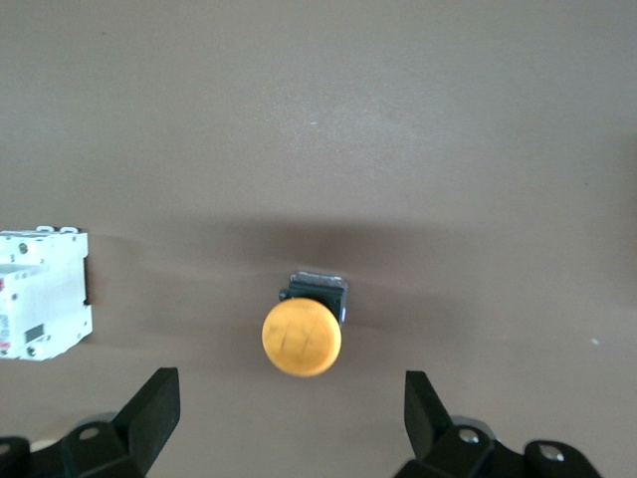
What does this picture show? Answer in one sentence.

A round yellow push button with a dark base and a white boxy device rest on a plain greyish-beige surface, with two black gripper fingers at the bottom.

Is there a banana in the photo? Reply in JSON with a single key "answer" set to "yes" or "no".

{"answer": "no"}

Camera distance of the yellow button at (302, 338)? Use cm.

18.6

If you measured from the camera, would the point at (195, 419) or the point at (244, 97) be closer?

point at (244, 97)

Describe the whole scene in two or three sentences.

The camera looks at a plain greyish-beige surface with soft shadows on it. A round yellow button with a dark base sits near the middle, and a white boxy device is partly cut off at the left edge. Two black gripper fingers reach in from the bottom corners.

